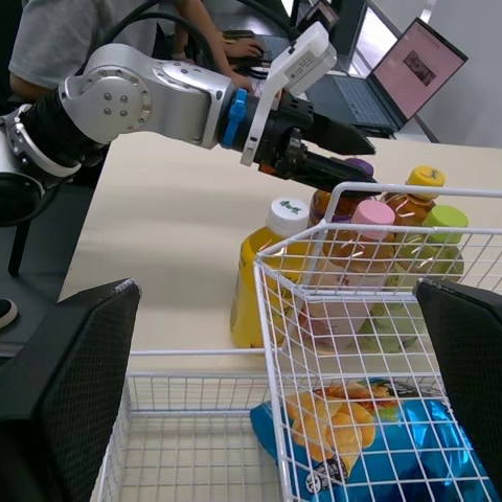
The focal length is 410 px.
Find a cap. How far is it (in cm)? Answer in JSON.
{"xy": [288, 213], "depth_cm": 29.9}
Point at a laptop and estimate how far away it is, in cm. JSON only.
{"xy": [381, 101], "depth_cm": 119.4}
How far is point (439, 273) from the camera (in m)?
0.334
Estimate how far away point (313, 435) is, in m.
0.258
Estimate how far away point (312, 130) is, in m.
0.356
